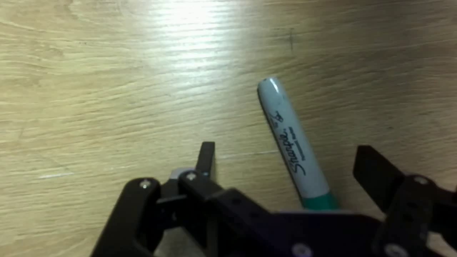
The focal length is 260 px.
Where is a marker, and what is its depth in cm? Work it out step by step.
Position in the image: (318, 199)
Edge pixels: (281, 152), (308, 140)
Apparent size = sqrt((308 - 281)**2 + (152 - 140)**2) = 30 px
Real size ~ 2.1 cm
Depth = focal length * real size / apparent size = 260 * 2.1 / 30 = 18.2 cm
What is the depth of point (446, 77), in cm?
21.5
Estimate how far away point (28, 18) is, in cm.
18.7
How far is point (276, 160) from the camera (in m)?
0.202
